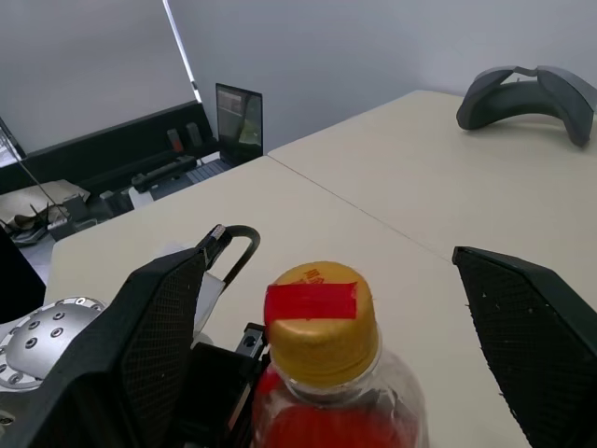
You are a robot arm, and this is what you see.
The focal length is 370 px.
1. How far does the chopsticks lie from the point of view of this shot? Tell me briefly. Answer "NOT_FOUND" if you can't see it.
NOT_FOUND
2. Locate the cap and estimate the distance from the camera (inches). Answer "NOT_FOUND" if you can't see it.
(323, 313), 3.4 inches
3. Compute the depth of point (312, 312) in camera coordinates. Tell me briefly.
Seen from the camera, point (312, 312) lies at a depth of 3.5 inches.
